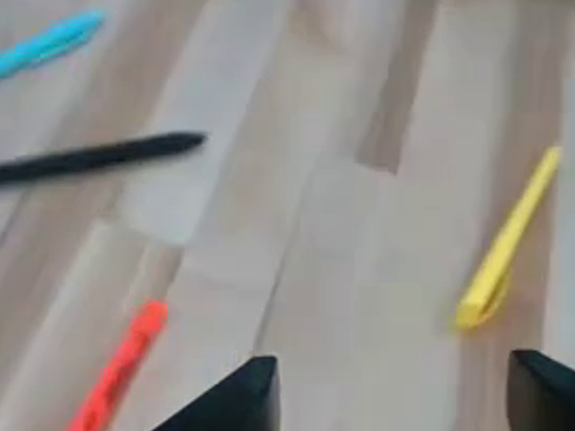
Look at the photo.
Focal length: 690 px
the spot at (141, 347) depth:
0.293m
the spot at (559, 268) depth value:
0.352m
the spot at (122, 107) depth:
0.362m
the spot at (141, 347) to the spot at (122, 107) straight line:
0.132m
